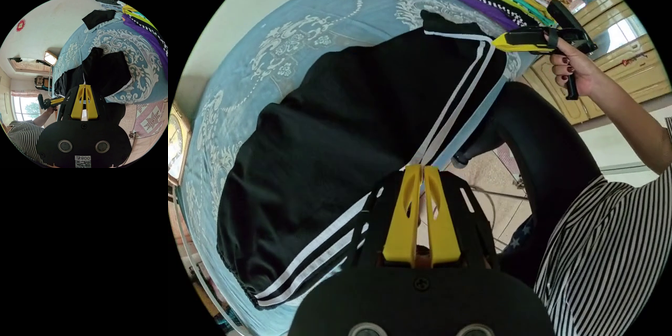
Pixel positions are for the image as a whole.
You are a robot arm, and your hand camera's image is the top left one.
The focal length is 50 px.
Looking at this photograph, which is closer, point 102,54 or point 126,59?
point 126,59

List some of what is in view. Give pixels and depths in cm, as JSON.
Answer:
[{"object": "pants", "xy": [104, 70], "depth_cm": 23.7}]

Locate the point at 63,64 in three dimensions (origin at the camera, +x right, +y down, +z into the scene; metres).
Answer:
(-0.334, -0.321, 0.778)

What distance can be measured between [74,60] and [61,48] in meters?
0.898

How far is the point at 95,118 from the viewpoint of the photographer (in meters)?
0.057

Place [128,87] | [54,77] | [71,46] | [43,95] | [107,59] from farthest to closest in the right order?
[43,95] > [54,77] > [71,46] > [107,59] > [128,87]

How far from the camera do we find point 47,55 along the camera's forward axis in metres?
1.038

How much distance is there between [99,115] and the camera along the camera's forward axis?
0.058m

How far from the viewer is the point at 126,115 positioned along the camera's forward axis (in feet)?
1.794

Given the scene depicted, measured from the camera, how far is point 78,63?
1.487 ft

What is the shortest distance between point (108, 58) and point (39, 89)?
3344mm

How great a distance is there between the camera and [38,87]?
7.107 ft

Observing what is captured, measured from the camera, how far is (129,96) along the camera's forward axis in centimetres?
15.8

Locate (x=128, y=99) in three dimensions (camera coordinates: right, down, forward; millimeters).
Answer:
(188, 62, 162)

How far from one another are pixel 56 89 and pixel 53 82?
18.02 inches

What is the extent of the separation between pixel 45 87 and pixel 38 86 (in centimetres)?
41.6

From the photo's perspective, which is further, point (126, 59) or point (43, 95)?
point (43, 95)

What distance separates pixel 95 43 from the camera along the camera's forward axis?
0.322 metres
